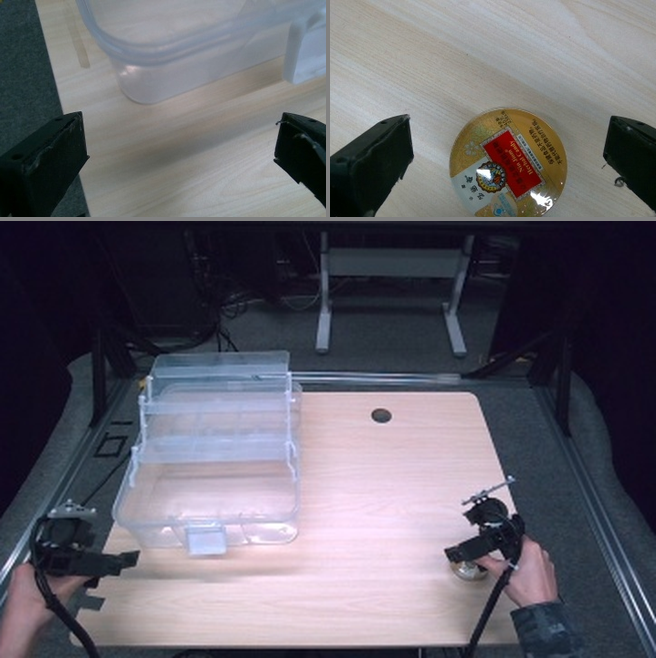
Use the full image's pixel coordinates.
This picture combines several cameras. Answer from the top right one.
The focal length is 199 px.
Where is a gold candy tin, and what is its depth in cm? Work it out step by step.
Pixel: (507, 162)
Opposite edges: (449, 163), (566, 163)
Size in pixels = 566 - 449 = 117 px
Real size ≈ 7.0 cm
Depth = focal length · real size / size in pixels = 199 · 7.0 / 117 = 11.9 cm
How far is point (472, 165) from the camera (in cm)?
12.0
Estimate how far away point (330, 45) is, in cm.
14.9
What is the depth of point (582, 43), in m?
0.144
